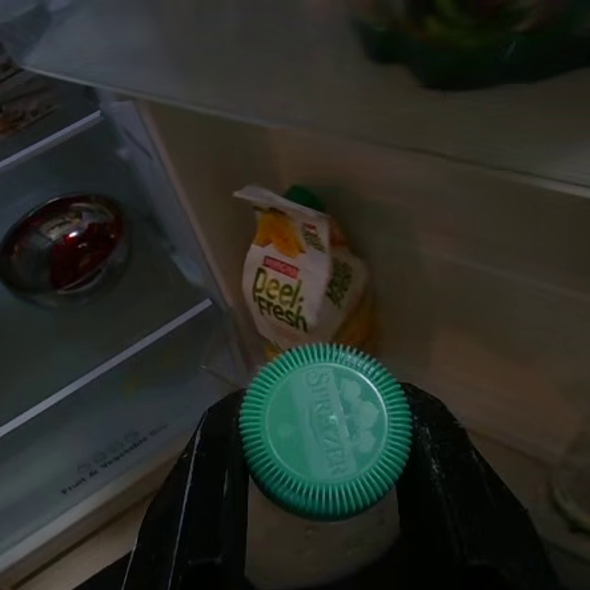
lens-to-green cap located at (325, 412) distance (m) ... 0.089
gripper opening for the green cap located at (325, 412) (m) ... 0.028
